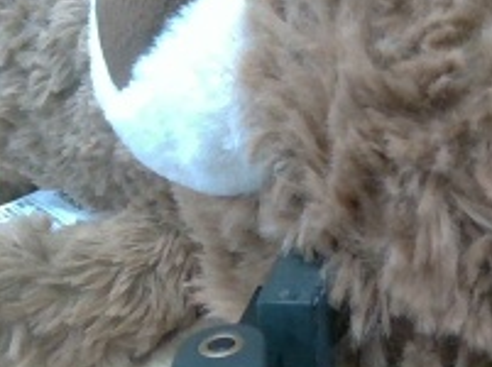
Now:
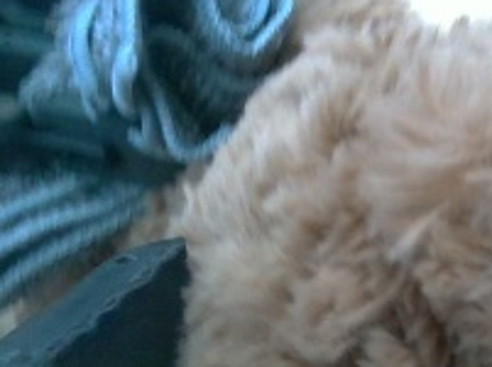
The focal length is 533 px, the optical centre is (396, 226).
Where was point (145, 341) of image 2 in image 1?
on the gripper
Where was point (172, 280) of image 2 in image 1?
on the gripper
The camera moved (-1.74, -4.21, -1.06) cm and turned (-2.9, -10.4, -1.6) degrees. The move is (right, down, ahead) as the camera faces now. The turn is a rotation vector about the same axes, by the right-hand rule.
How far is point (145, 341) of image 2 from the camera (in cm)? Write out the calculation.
Match in image 1: it moves with the camera, so can't triangulate
Estimated depth: about 7.2 cm
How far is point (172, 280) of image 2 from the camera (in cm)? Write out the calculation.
Match in image 1: it moves with the camera, so can't triangulate
Estimated depth: about 7.9 cm
